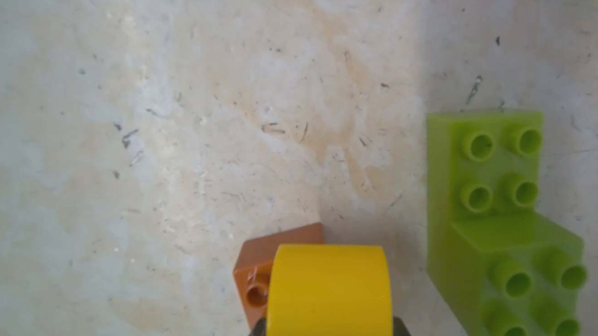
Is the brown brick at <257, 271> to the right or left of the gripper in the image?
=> left
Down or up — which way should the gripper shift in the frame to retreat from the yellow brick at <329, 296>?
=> down
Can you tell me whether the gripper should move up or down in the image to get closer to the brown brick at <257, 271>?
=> up
